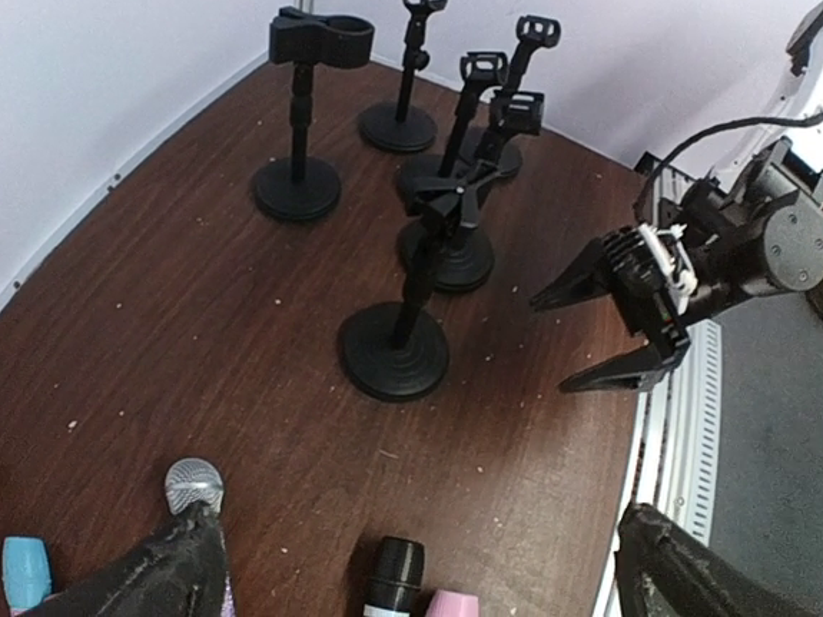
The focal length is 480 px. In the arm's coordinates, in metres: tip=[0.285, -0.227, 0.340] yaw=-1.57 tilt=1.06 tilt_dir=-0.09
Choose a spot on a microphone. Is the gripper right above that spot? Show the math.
Microphone: pixel (395, 580)
Spot straight below the gripper: (356, 578)
Offset right in the picture ≈ 0.029 m
Offset up in the picture ≈ -0.002 m
Picture right, in the arm's axes = (cos(yaw), sin(yaw)) = (cos(-1.57), sin(-1.57)) = (0.001, -1.000)
Picture up, in the arm's axes = (-sin(yaw), cos(yaw)) = (1.000, 0.001)
Move = offset right × picture right + offset up × picture up = 0.029 × (0.001, -1.000) + (-0.002) × (1.000, 0.001) = (-0.002, -0.029) m
Target = tip + move = (0.285, -0.227) + (-0.002, -0.029) = (0.283, -0.256) m
Distance to move = √((-0.002)² + (-0.029)²) = 0.029 m
Lined up (within 0.02 m)? 0.029 ≥ 0.02, so no
